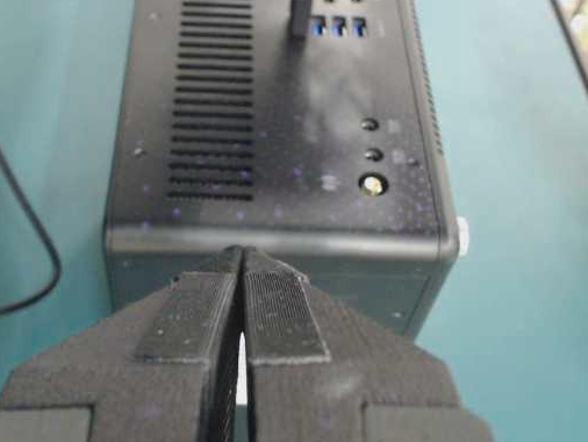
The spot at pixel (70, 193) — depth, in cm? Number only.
47.0

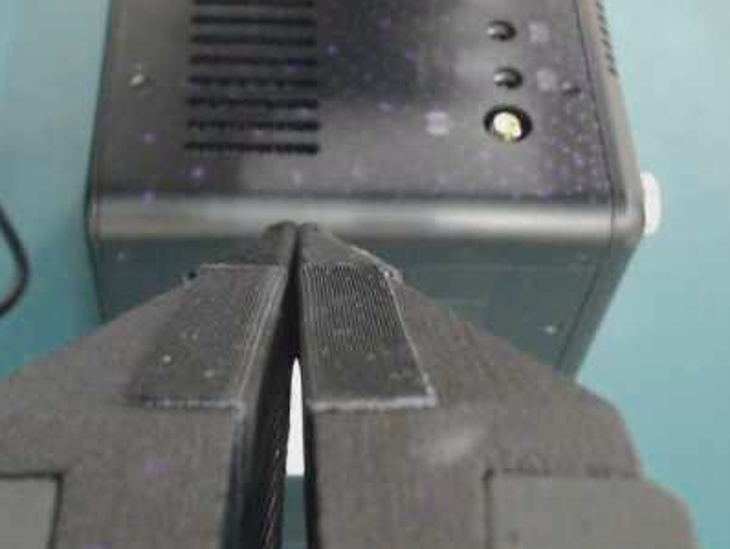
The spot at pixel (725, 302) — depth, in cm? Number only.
46.6

